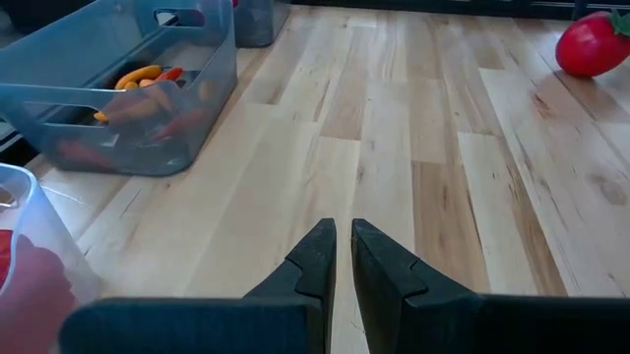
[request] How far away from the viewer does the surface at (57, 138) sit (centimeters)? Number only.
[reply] 23.3
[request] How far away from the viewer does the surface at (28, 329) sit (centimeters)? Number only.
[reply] 14.1
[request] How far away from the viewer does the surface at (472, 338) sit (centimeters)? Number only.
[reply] 3.9
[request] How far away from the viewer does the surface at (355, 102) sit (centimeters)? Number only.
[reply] 33.4
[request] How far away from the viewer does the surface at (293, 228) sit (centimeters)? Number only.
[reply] 22.0
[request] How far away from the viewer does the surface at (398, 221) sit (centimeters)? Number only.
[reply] 22.4
